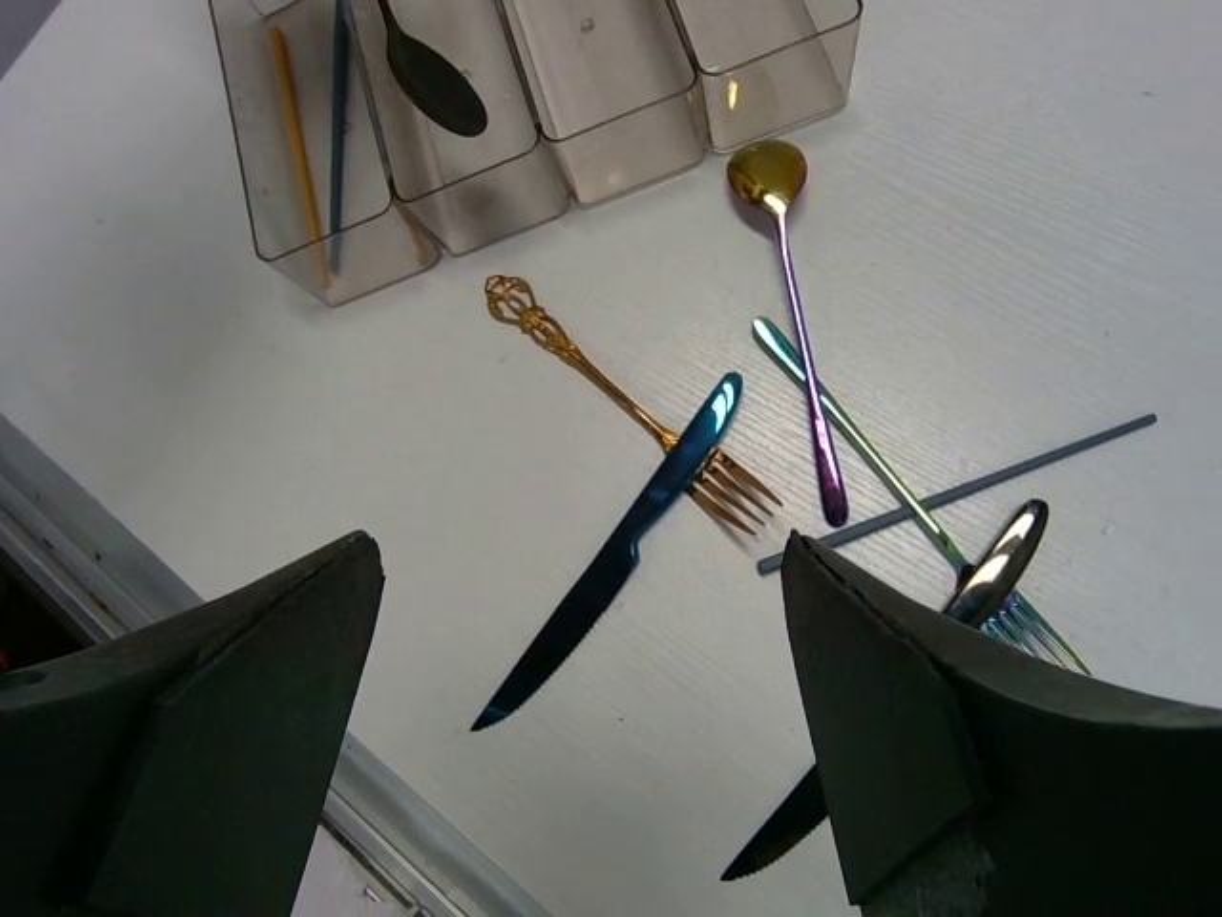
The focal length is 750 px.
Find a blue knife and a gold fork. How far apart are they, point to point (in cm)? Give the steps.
Blue knife: at (604, 577), depth ≈ 36.5 cm
Gold fork: at (728, 491), depth ≈ 36.2 cm
Offset in the image plane ≈ 7.3 cm
Depth offset = 36.5 - 36.2 = 0.3 cm
Straight-line distance = sqrt(offset in the image plane^2 + depth offset^2) = sqrt(7.3^2 + 0.3^2) = 7.3 cm
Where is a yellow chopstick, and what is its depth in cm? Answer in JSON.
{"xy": [277, 33], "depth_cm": 47.7}
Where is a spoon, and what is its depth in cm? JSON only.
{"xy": [430, 81], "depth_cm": 43.9}
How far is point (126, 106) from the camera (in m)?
0.499
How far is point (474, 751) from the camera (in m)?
0.364
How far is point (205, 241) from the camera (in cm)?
46.2
